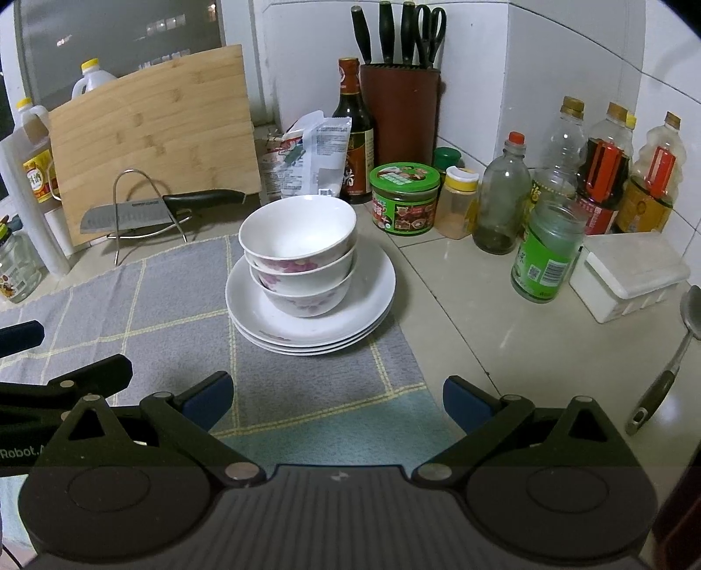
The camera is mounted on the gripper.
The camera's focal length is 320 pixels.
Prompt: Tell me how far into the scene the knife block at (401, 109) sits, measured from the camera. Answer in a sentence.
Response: Looking through the camera, the knife block at (401, 109) is about 43.1 centimeters away.

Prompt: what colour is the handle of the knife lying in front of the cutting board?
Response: black

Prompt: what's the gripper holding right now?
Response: nothing, it's empty

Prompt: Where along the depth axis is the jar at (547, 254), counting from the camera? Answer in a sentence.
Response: The distance between the lens and the jar at (547, 254) is 29.5 centimeters.

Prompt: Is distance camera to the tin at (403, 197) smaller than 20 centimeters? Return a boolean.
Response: false

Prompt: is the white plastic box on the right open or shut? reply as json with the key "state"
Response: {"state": "shut"}

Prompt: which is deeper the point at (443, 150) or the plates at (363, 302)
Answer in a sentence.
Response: Of the point at (443, 150) and the plates at (363, 302), the camera is farther from the point at (443, 150).

